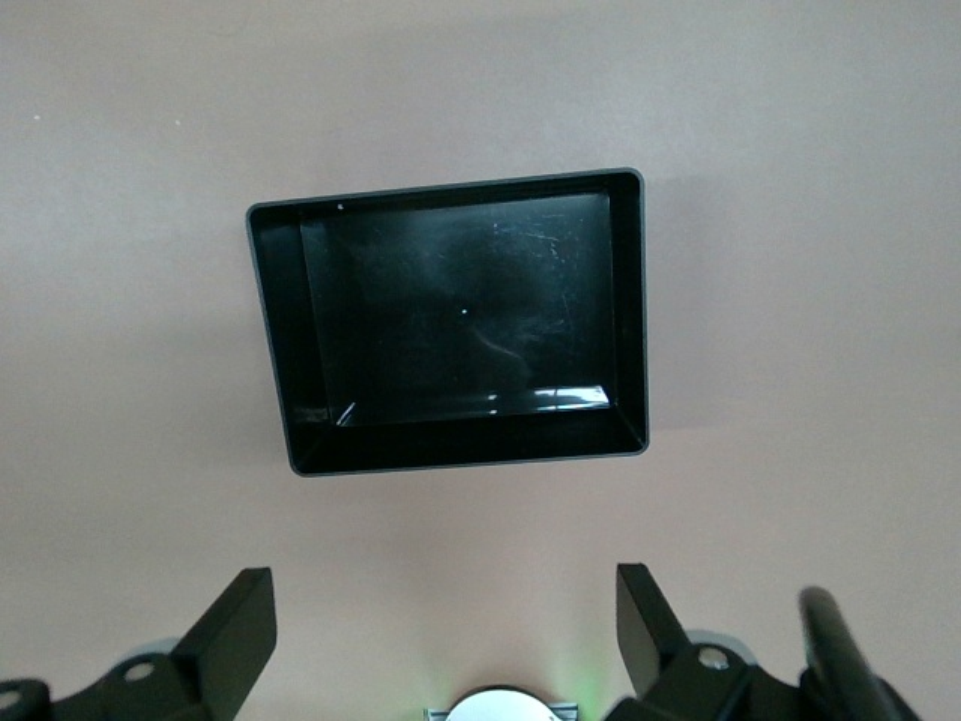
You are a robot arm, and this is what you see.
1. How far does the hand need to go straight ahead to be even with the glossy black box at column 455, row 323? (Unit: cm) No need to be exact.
43 centimetres
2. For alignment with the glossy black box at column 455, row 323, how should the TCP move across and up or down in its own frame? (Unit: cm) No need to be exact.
left: 1 centimetre / up: 5 centimetres
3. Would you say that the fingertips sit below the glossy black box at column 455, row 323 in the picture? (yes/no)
yes
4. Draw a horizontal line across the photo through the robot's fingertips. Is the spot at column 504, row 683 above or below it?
below
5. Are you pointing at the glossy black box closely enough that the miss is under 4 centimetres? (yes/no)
no
